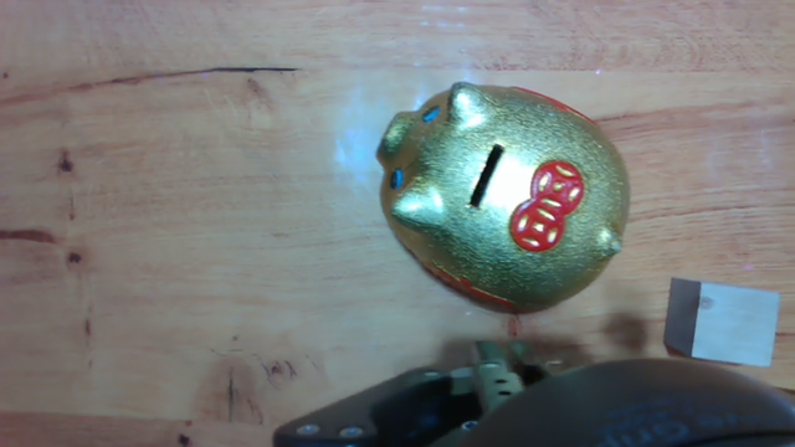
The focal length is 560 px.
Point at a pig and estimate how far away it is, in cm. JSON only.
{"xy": [508, 196], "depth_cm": 30.0}
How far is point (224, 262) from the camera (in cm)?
43.5
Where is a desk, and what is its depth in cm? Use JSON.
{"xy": [186, 248], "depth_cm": 43.6}
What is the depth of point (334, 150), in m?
0.430
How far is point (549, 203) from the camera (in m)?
0.298
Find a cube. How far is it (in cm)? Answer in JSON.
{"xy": [723, 322], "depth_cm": 36.5}
